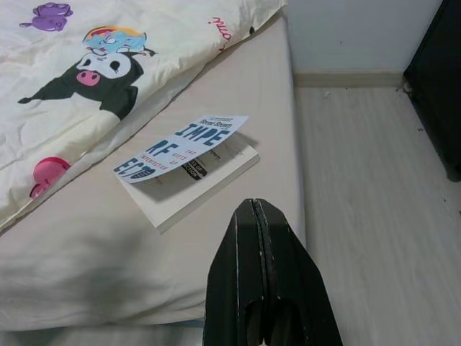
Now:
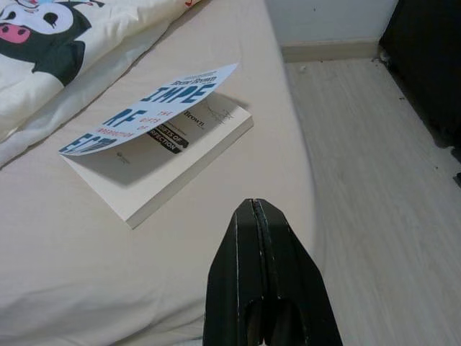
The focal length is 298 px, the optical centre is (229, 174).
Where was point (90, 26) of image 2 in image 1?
[143, 72]
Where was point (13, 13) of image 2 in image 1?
[88, 60]
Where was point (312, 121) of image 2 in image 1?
[330, 145]
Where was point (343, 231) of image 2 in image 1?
[345, 250]
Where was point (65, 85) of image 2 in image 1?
[121, 119]
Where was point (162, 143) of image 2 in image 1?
[187, 170]
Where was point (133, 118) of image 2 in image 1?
[168, 151]
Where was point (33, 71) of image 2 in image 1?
[100, 109]
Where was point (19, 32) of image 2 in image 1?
[92, 77]
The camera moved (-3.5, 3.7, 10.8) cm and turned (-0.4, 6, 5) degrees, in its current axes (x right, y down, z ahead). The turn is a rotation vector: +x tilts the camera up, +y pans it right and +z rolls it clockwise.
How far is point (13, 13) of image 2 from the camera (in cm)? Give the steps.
Same point in image 1: (88, 60)
Lens distortion: small
With the camera's turn undone = (88, 60) rotated by (0.4, -6, -5) degrees = (37, 66)
Disparity in y = 66 - 13 = 53 px
Pixels from centre = 66 - 174 = -108 px
Depth = (focal length × move down - pixels from centre × move ahead) / disparity = (298 × 3.7 - (-108) × 10.8) / 53 = (1102.6 - (-1166.4)) / 53 = 2269 / 53 = 42.8 cm
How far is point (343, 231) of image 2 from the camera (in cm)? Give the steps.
Same point in image 1: (345, 250)
Lens distortion: small
With the camera's turn undone = (345, 250) rotated by (0.4, -6, -5) degrees = (316, 236)
Disparity in x = 316 - 343 = -27 px
Pixels from centre = 316 - 229 = 87 px
Depth = (focal length × move right - pixels from centre × move ahead) / disparity = (298 × (-3.5) - 87 × 10.8) / (-27) = (-1043 - 939.6) / (-27) = -1982.6 / (-27) = 73.4 cm
